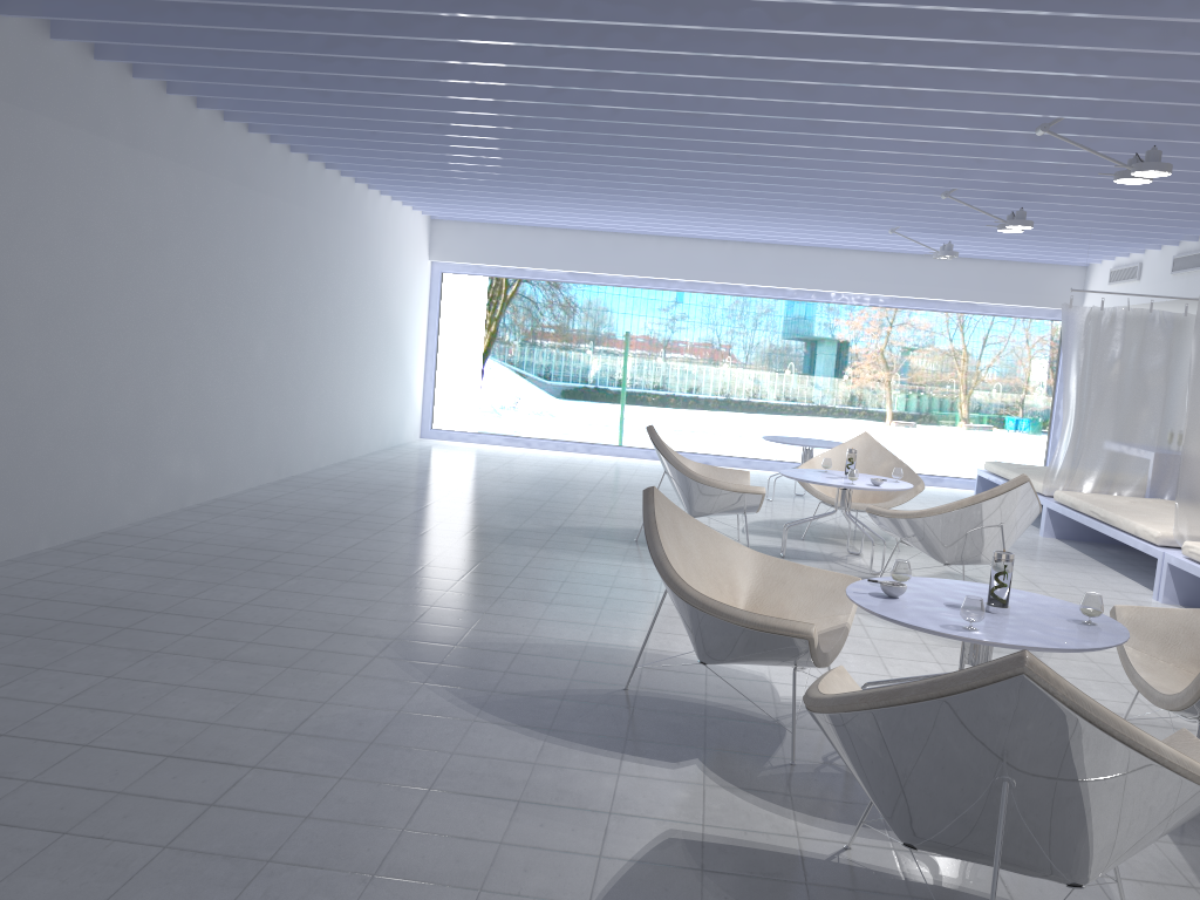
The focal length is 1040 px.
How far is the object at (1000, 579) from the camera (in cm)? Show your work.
Endpoints: (1004, 550), (997, 607)
Physical span ≈ 17.6 cm
Span in pixels = √((1004 − 997)² + (607 − 550)²) = 57 px
Depth = focal length × physical span ÷ span in pixels = 1040 × 17.6 ÷ 57 = 321.1 cm
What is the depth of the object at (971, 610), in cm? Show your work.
Endpoints: (972, 595), (972, 630)
Physical span ≈ 9.7 cm
Span in pixels = 630 − 595 = 35 px
Depth = focal length × physical span ÷ span in pixels = 1040 × 9.7 ÷ 35 = 288.2 cm
